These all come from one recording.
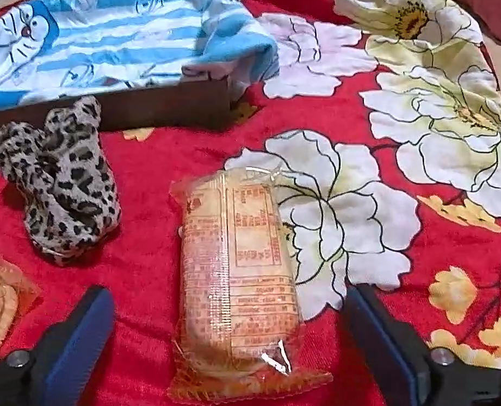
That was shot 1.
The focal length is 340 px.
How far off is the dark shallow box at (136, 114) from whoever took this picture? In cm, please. approximately 19.9 centimetres
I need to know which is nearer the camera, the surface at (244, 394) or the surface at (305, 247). the surface at (244, 394)
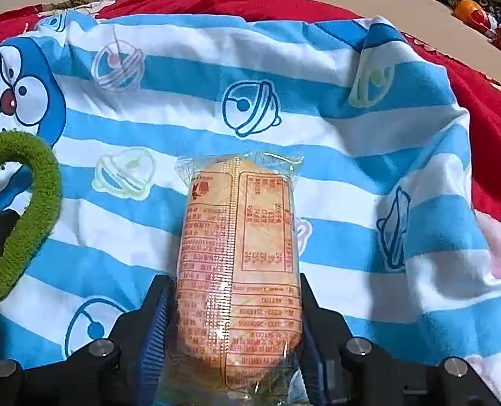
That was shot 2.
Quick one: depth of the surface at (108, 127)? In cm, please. approximately 18.7 centimetres
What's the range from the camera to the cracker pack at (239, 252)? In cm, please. approximately 10.1 centimetres
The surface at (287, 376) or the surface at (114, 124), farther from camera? the surface at (114, 124)
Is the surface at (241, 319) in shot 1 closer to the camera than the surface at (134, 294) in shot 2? yes
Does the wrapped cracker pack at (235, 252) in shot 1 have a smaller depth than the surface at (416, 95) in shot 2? yes
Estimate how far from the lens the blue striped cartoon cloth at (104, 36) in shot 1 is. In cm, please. approximately 29.8 centimetres
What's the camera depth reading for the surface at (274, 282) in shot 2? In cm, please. approximately 9.7 centimetres
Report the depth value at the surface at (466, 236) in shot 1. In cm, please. approximately 12.3 centimetres
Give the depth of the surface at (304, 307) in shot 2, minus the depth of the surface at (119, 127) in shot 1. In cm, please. -10.8 centimetres
